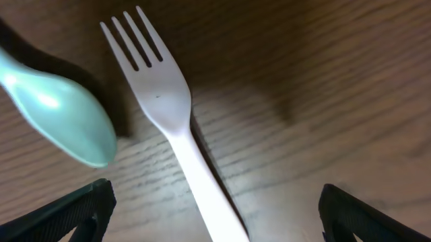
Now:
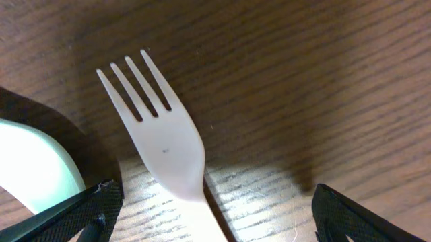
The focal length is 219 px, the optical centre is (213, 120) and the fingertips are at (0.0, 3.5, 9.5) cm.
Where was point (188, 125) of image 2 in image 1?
[177, 74]
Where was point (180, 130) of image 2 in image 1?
[170, 78]
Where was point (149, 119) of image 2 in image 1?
[144, 69]
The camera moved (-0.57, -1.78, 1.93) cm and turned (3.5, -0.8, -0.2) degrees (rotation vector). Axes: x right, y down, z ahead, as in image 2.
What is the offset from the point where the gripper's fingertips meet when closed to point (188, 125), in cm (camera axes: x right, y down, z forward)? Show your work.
Match in image 1: (177, 74)
Lens distortion: small
Without the rotation = (177, 74) rotated by (-3.5, 0.8, 0.2) degrees = (181, 88)
Disparity in y = 88 - 125 = -37 px
Pixels from centre = 88 - 120 = -32 px
Depth = (focal length × move down - pixels from centre × move ahead) / disparity = (219 × (-1.78) - (-32) × 1.93) / (-37) = (-389.82 - (-61.76)) / (-37) = -328.06 / (-37) = 8.9 cm
Right of the camera = (x - centre x) × depth / focal length = (188 - 213) × 8.9 / 219 = -1.0 cm
Down from the camera = (y - centre y) × depth / focal length = (125 - 120) × 8.9 / 219 = 0.2 cm
From the fingertips = (right, down, depth) - fingertips = (-1.0, 0.2, 8.9) - (0.0, 3.5, 9.5) = (-1.0, -3.3, -0.6) cm
Between the fingers? no
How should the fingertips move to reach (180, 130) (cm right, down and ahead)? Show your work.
Match in image 1: (170, 78)
Lens distortion: small
Without the rotation = (170, 78) rotated by (-3.5, 0.8, 0.2) degrees = (174, 92)
Disparity in y = 92 - 130 = -38 px
Pixels from centre = 92 - 120 = -28 px
Depth = (focal length × move down - pixels from centre × move ahead) / disparity = (219 × (-1.78) - (-28) × 1.93) / (-38) = (-389.82 - (-54.04)) / (-38) = -335.78 / (-38) = 8.8 cm
Right of the camera = (x - centre x) × depth / focal length = (180 - 213) × 8.8 / 219 = -1.3 cm
Down from the camera = (y - centre y) × depth / focal length = (130 - 120) × 8.8 / 219 = 0.4 cm
From the fingertips = (right, down, depth) - fingertips = (-1.3, 0.4, 8.8) - (0.0, 3.5, 9.5) = (-1.3, -3.1, -0.7) cm
Between the fingers? no
